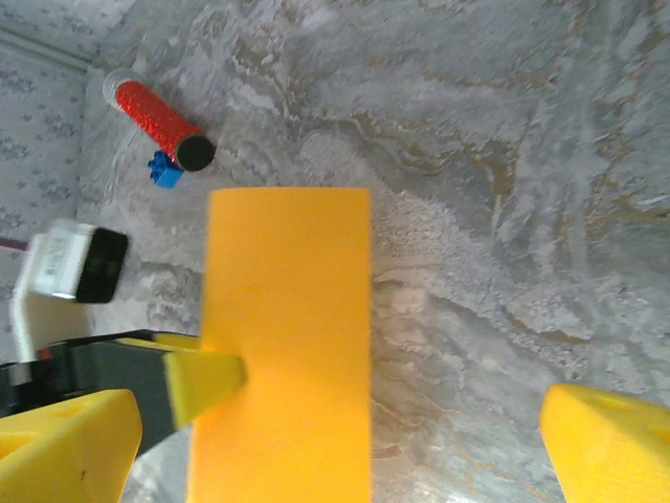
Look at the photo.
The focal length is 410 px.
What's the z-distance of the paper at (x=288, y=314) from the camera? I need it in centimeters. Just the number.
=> 21.1
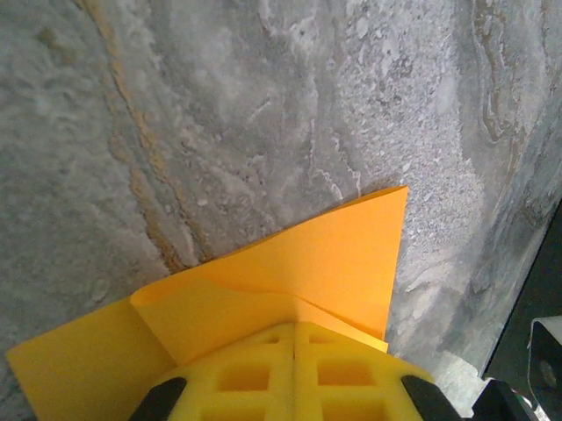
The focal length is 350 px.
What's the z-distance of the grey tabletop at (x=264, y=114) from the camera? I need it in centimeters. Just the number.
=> 6.6
